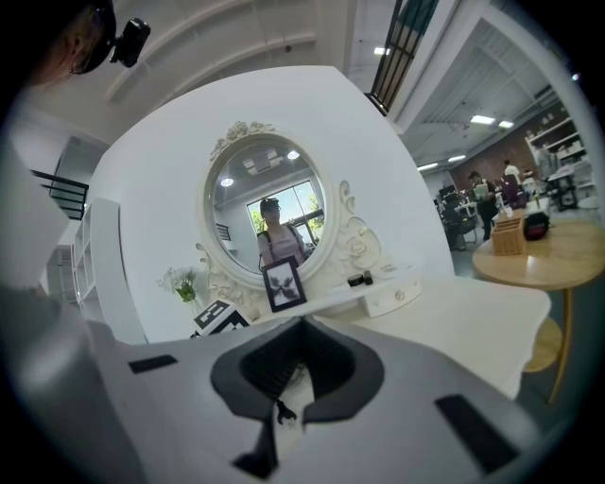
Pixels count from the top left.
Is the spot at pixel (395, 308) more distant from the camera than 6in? yes
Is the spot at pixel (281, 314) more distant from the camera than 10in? yes
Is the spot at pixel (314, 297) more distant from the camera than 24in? no
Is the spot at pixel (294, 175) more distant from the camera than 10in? yes
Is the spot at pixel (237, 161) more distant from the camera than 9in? yes
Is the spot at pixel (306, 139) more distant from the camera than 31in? no
